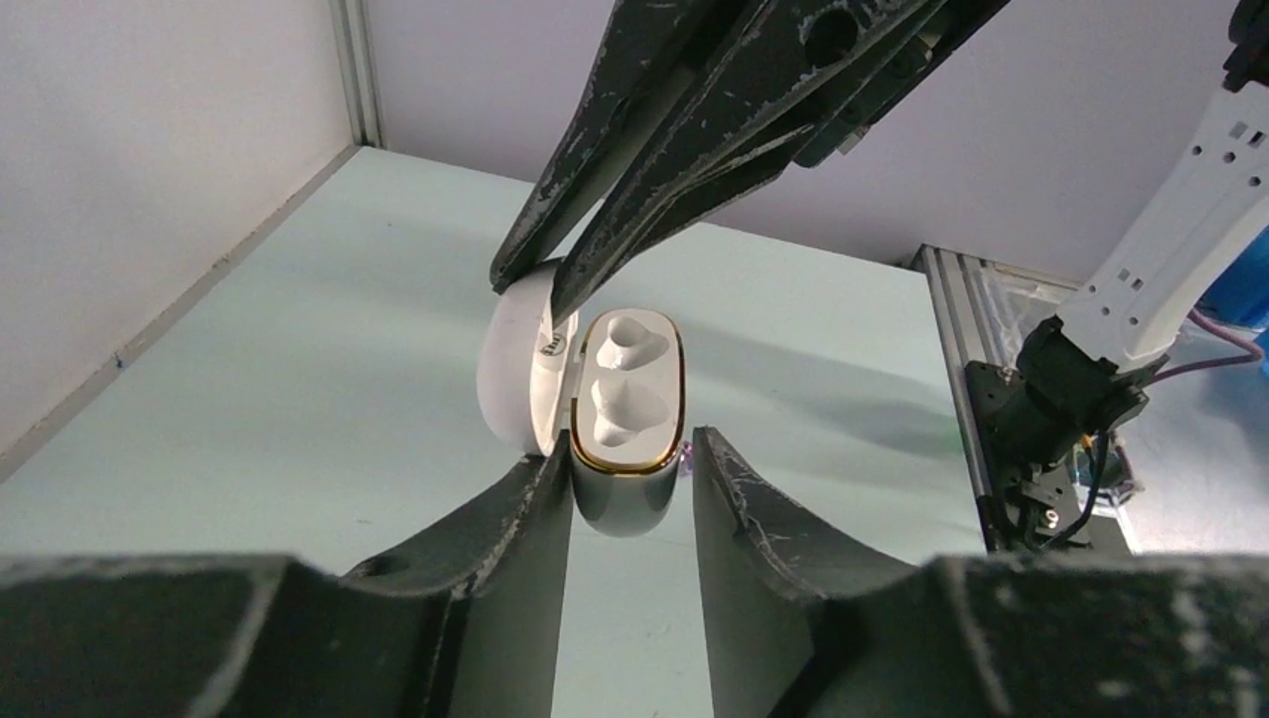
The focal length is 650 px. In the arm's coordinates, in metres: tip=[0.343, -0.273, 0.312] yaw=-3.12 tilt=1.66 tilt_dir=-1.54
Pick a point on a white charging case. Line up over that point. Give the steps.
White charging case: at (605, 392)
Where the gripper would land: (632, 442)
Gap right in the picture ≈ -0.008 m
Gap up in the picture ≈ -0.001 m
Picture right, in the arm's axes = (cos(yaw), sin(yaw)) = (cos(-3.12), sin(-3.12)) = (-1.000, -0.022)
Picture up, in the arm's axes = (-sin(yaw), cos(yaw)) = (0.022, -1.000)
Move = gap right · picture right + gap up · picture up = -0.008 · (-1.000, -0.022) + (-0.001) · (0.022, -1.000) = (0.008, 0.001) m
New position = tip + move = (0.343, -0.273) + (0.008, 0.001) = (0.351, -0.272) m
Distance to move = √(0.008² + 0.001²) = 0.008 m
Already lined up (within 0.02 m)? 0.008 < 0.02, so yes
